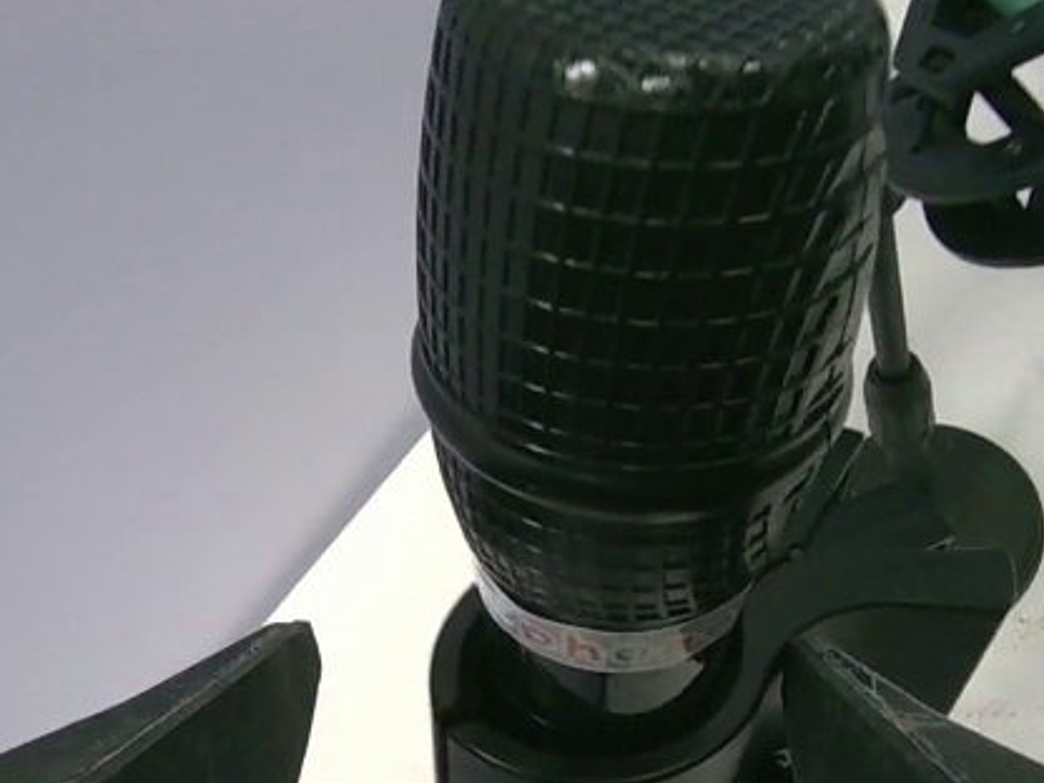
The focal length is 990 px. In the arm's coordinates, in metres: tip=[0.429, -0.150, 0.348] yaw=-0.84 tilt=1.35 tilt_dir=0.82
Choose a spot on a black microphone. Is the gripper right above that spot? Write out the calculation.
Black microphone: pixel (651, 141)
Spot straight below the gripper: (544, 656)
Offset right in the picture ≈ 0.042 m
Offset up in the picture ≈ 0.015 m
Picture right, in the arm's axes = (cos(yaw), sin(yaw)) = (cos(-0.84), sin(-0.84)) = (0.667, -0.745)
Picture up, in the arm's axes = (-sin(yaw), cos(yaw)) = (0.745, 0.667)
Move = offset right × picture right + offset up × picture up = 0.042 × (0.667, -0.745) + 0.015 × (0.745, 0.667) = (0.039, -0.021) m
New position = tip + move = (0.429, -0.150) + (0.039, -0.021) = (0.468, -0.171) m
Distance to move = √(0.039² + (-0.021)²) = 0.044 m
Lined up (within 0.02 m)? 0.044 ≥ 0.02, so no
